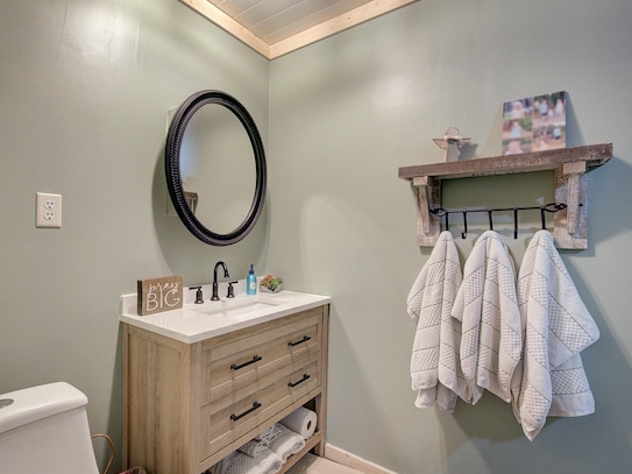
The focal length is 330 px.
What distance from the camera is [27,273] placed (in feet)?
3.72

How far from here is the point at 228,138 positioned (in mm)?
1847

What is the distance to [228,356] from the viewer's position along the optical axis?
4.35 feet

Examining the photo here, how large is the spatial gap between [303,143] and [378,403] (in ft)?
4.97

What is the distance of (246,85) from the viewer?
2.04 m

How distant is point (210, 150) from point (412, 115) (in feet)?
3.45

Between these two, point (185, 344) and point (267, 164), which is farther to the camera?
point (267, 164)

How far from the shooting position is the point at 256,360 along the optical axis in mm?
1443

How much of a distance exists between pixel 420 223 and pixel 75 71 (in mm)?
1589

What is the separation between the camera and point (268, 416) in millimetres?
1508

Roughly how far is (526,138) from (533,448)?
1.26 meters

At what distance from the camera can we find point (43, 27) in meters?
1.17

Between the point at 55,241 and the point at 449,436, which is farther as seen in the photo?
the point at 449,436

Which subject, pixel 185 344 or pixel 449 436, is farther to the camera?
pixel 449 436

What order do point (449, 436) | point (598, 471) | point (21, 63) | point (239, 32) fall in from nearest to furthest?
point (21, 63) < point (598, 471) < point (449, 436) < point (239, 32)

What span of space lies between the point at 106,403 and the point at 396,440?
1.38 metres

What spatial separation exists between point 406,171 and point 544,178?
0.53 metres

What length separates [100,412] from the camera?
1345 mm

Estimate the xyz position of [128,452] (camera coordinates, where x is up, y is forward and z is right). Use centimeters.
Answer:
(-92, 139, -80)

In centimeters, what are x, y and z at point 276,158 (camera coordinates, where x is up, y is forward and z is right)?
(51, 216, -26)

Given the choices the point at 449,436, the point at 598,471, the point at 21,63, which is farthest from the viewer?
the point at 449,436

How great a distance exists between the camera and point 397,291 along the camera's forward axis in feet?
5.66

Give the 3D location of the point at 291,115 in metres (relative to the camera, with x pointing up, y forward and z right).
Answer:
(0.76, 2.09, -0.16)
